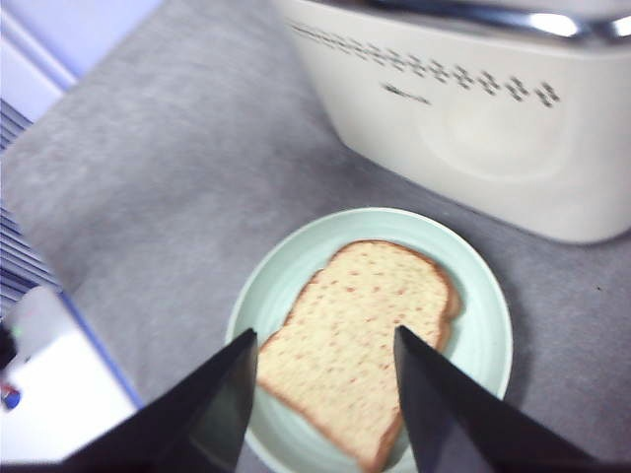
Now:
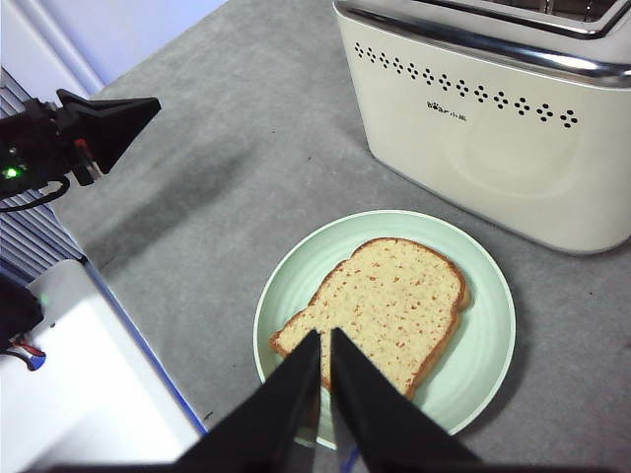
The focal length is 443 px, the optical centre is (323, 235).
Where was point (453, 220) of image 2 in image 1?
[437, 212]
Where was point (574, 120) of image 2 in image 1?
[554, 97]
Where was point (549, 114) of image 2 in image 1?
[523, 92]
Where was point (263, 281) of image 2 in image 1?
[237, 297]
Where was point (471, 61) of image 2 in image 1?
[420, 34]
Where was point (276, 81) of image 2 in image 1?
[240, 66]
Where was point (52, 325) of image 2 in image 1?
[27, 360]
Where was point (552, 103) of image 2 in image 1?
[524, 79]
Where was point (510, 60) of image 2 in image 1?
[467, 27]
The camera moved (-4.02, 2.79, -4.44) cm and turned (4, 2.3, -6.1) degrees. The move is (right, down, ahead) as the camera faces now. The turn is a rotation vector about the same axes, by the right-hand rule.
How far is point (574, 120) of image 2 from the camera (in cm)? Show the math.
Match in image 1: (554, 97)
Lens distortion: small
Without the rotation = (554, 97) rotated by (-4, -2.3, 6.1) degrees = (539, 156)
Shift in y = 156 − 120 = 36 px
Pixels from centre = 156 − 235 = -79 px
Depth = (focal length × move down − pixels from centre × move ahead) / shift = (443 × 2.79 − (-79) × (-4.44)) / 36 = (1235.97 − 350.76) / 36 = 885.21 / 36 = 24.6 cm
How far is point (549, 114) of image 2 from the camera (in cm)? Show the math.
Match in image 1: (523, 92)
Lens distortion: small
Without the rotation = (523, 92) rotated by (-4, -2.3, 6.1) degrees = (511, 148)
Shift in x = 511 − 549 = -38 px
Pixels from centre = 511 − 323 = 188 px
Depth = (focal length × move right − pixels from centre × move ahead) / shift = (443 × (-4.02) − 188 × (-4.44)) / (-38) = (-1780.86 − (-834.72)) / (-38) = -946.14 / (-38) = 24.9 cm
